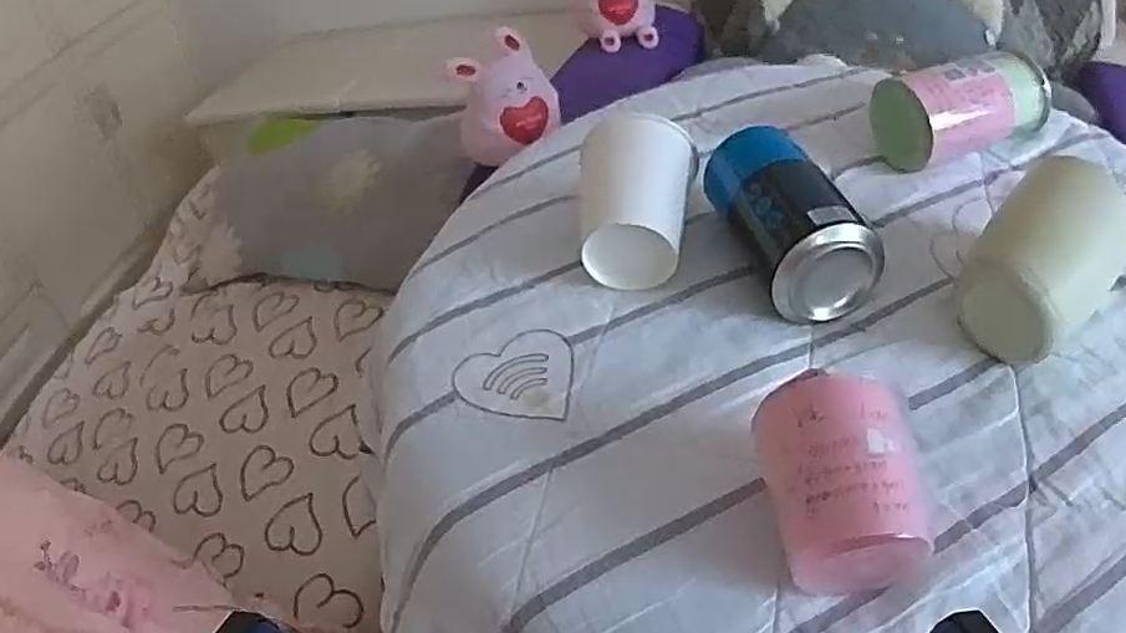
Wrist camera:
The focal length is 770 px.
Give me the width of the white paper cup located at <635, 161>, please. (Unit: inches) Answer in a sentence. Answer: Edge to edge, the white paper cup located at <635, 161> spans 2.2 in.
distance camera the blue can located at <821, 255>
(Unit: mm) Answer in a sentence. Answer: The z-distance from the camera to the blue can located at <821, 255> is 354 mm.
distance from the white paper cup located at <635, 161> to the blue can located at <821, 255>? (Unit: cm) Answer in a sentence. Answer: The white paper cup located at <635, 161> and the blue can located at <821, 255> are 12.0 cm apart.
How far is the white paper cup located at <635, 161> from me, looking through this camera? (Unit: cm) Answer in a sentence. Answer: The range from the camera to the white paper cup located at <635, 161> is 40.8 cm.
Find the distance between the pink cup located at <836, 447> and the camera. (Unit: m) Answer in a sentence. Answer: The distance between the lens and the pink cup located at <836, 447> is 0.264 m.
